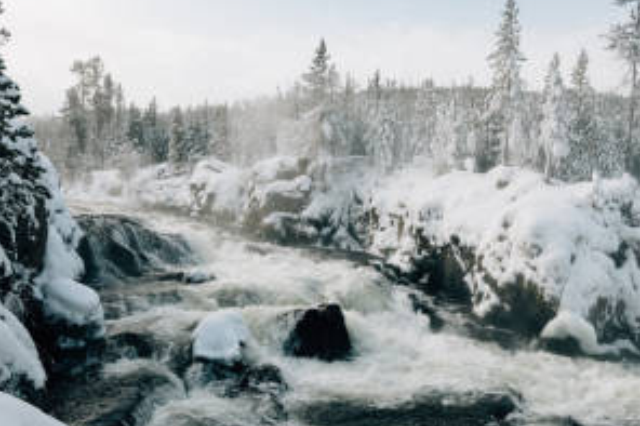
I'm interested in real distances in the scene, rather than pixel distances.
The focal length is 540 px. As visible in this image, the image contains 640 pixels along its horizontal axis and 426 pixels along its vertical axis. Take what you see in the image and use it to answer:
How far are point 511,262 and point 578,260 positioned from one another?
13.2 ft

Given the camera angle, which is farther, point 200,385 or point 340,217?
point 340,217

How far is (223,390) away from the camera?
66.3 feet

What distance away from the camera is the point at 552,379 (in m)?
22.4

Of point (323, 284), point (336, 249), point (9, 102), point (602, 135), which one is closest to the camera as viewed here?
point (9, 102)

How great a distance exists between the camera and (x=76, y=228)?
3448cm

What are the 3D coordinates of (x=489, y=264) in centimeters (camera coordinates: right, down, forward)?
(1129, 342, 3375)

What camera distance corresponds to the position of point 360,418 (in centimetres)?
1844

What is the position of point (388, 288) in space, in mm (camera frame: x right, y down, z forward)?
(4903, 5275, 36333)

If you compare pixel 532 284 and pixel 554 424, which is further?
pixel 532 284

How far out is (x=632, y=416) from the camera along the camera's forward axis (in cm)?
1923

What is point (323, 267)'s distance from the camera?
42729mm

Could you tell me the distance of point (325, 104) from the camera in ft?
231

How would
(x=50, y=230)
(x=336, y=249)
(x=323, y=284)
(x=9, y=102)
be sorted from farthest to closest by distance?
1. (x=336, y=249)
2. (x=323, y=284)
3. (x=50, y=230)
4. (x=9, y=102)

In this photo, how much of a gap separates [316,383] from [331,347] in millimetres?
3088

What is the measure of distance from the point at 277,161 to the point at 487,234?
119ft

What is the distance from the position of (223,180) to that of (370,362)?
51.0 m

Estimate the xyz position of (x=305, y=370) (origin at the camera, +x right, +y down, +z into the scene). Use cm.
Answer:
(-46, 674, 2253)

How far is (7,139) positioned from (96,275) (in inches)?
675

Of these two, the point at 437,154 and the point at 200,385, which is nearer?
the point at 200,385

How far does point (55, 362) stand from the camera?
21.3 meters

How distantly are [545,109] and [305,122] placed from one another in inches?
1168

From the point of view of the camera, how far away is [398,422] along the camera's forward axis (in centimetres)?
1807
